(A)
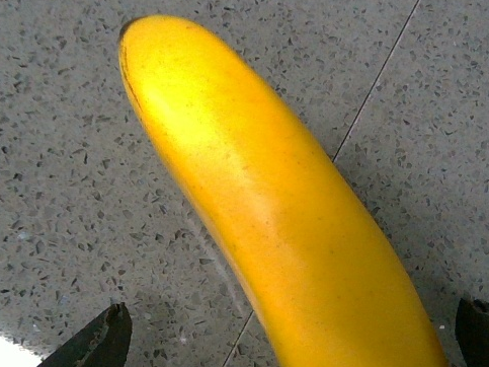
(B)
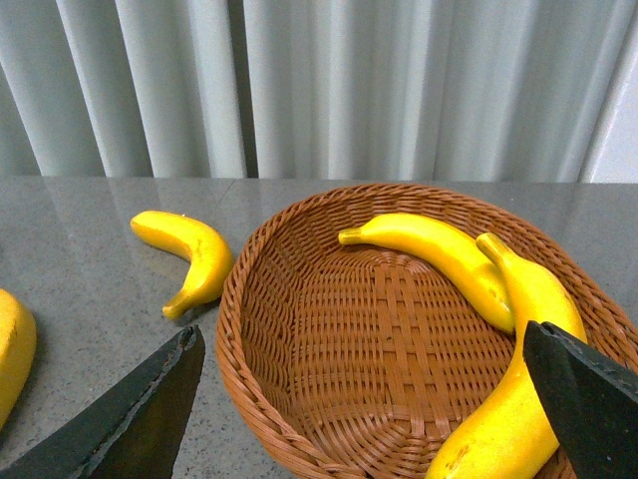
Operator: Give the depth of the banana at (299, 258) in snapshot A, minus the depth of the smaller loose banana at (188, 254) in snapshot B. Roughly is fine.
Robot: -306 mm
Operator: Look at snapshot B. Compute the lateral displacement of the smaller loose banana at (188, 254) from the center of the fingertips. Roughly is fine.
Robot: left by 137 mm
